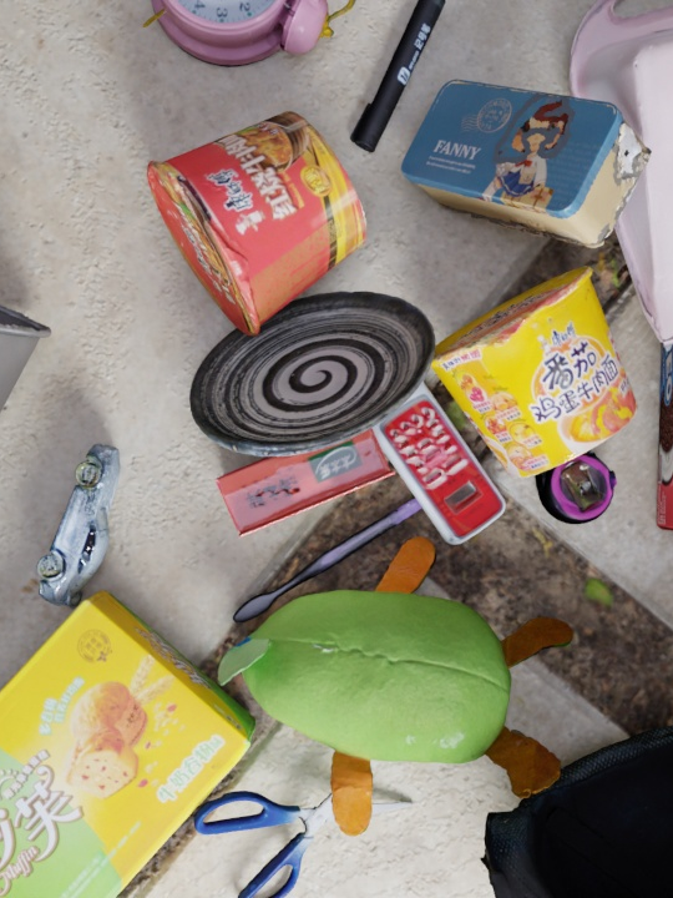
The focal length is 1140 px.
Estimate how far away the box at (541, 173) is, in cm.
82.3
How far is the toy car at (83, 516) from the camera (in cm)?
82.6
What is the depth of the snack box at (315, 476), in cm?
80.8
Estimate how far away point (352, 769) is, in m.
0.776
